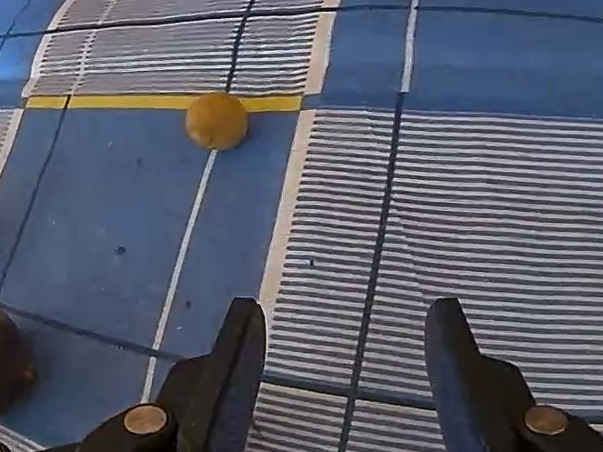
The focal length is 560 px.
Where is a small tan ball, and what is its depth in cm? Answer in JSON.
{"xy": [217, 121], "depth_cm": 21.6}
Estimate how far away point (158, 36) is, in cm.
26.6
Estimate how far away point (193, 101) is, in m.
0.24
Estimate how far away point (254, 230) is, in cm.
20.6
